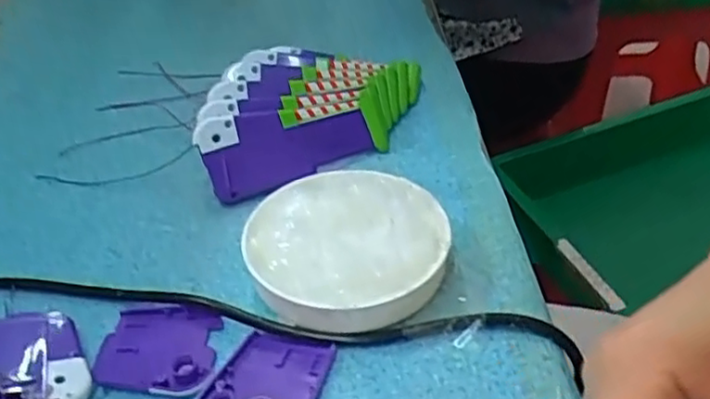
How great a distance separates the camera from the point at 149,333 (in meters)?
0.353

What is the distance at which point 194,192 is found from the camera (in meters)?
0.432

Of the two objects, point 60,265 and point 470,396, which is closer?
point 470,396

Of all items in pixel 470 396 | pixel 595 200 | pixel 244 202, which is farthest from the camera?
pixel 595 200

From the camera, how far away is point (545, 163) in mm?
822

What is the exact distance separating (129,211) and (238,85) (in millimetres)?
108

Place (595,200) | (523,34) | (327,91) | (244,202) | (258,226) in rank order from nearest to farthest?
(258,226) < (244,202) < (327,91) < (523,34) < (595,200)

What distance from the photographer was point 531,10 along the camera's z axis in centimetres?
76.3

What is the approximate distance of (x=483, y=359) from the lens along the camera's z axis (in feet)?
1.072

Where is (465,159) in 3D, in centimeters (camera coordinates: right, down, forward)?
(7.2, -2.6, 44.9)

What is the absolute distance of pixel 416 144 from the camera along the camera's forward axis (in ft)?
1.513

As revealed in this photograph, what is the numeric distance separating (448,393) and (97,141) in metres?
0.313

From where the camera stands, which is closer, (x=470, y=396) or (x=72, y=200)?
(x=470, y=396)

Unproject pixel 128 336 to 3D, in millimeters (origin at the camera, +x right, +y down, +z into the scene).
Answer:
(-116, 70, 352)

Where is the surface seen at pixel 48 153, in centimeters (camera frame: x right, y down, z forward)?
(-21.9, -3.3, 49.3)

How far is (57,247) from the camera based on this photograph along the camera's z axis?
0.406 m

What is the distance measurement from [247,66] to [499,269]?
22.1cm

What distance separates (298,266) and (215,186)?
112 millimetres

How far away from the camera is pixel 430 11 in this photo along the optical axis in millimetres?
616

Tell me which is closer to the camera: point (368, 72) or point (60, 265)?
point (60, 265)

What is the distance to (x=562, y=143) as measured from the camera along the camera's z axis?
0.814 meters
